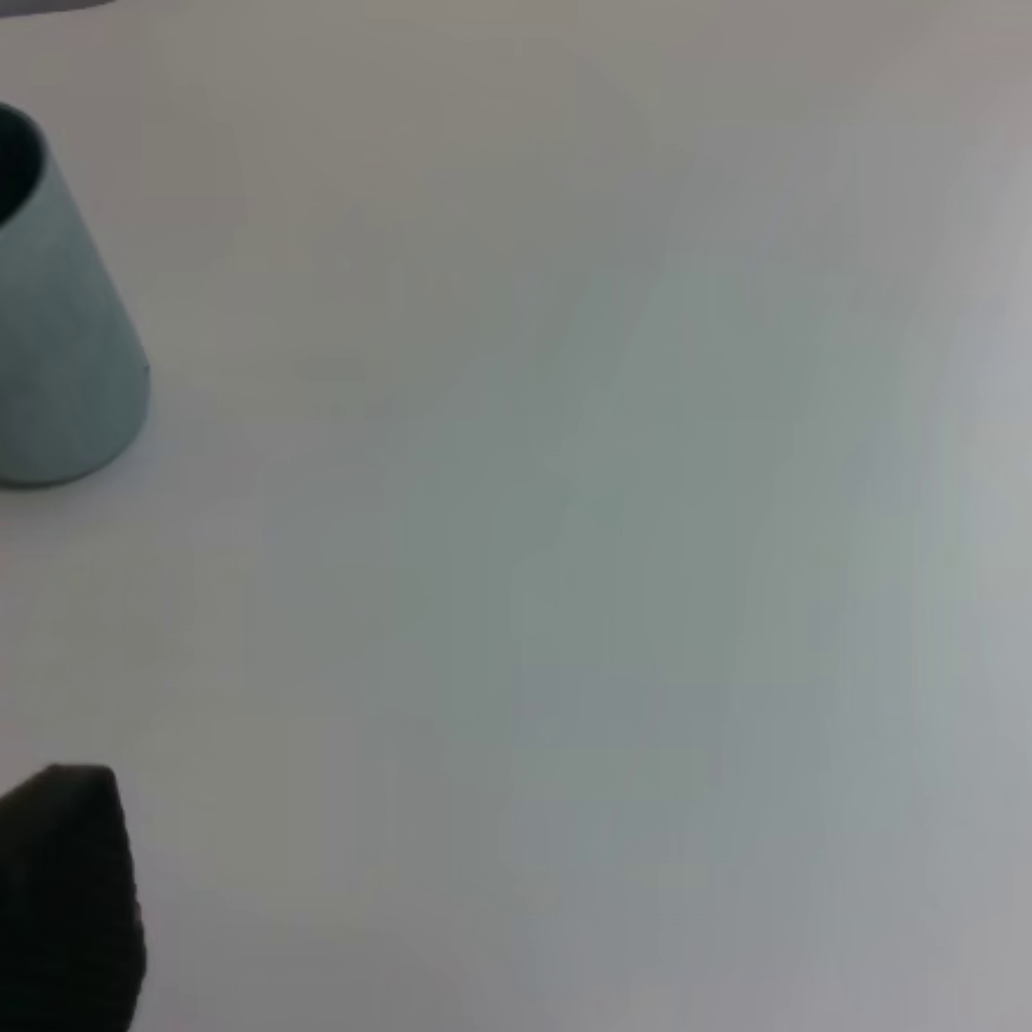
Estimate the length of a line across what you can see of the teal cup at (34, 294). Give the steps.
True size: about 10.7 cm
Edges: (34, 126), (34, 485)
Apparent size = 485 - 126 = 359 px
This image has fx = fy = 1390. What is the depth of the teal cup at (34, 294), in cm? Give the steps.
Depth = focal length * true size / apparent size = 1390 * 10.7 / 359 = 41.4 cm
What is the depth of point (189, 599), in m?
0.41
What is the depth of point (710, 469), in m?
0.43
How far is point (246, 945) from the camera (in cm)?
34.6
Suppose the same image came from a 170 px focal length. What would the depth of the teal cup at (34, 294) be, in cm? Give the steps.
Depth = focal length * true size / apparent size = 170 * 10.7 / 359 = 5.1 cm
